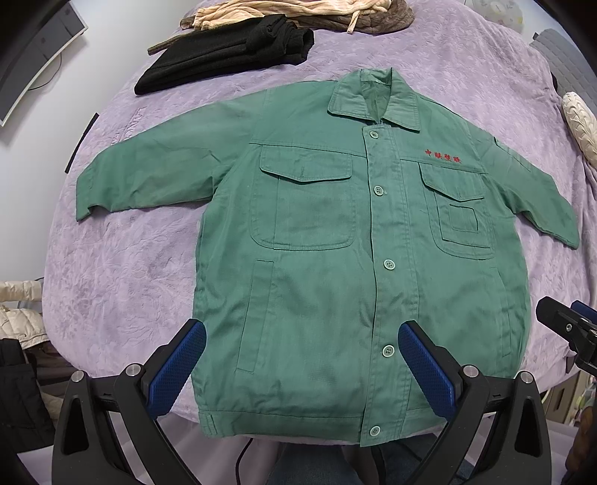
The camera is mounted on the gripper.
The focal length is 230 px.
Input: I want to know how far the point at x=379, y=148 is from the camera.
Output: 0.338 metres.
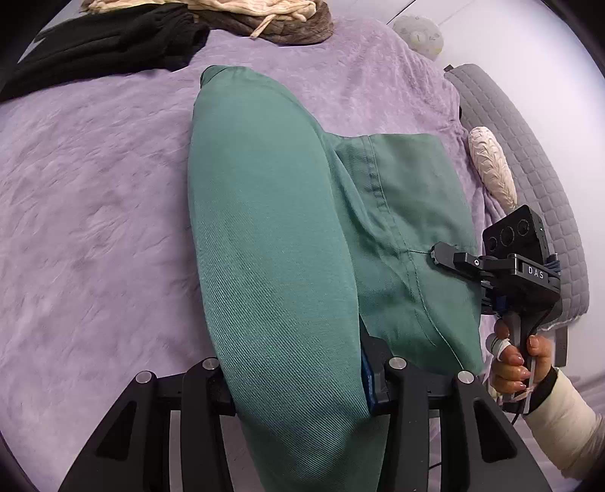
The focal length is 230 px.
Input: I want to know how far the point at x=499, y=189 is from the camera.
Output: 0.596 metres.
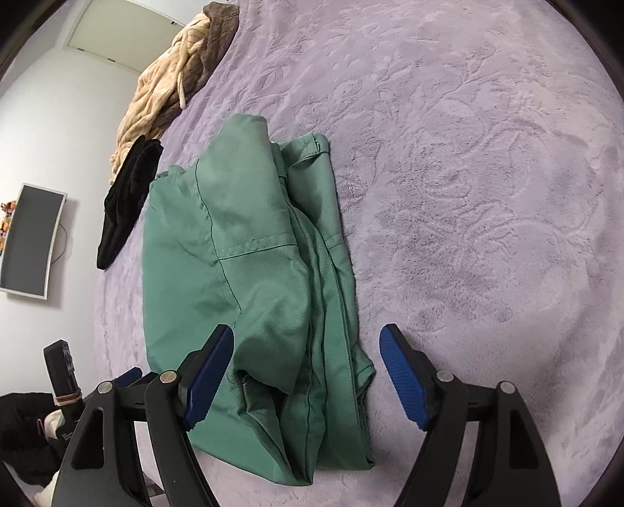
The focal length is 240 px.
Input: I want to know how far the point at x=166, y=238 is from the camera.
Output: 0.223 metres.
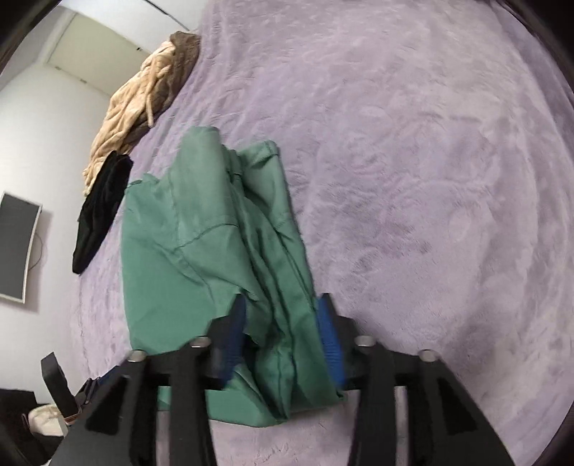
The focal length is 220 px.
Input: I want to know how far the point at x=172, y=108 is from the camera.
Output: 0.440 metres.
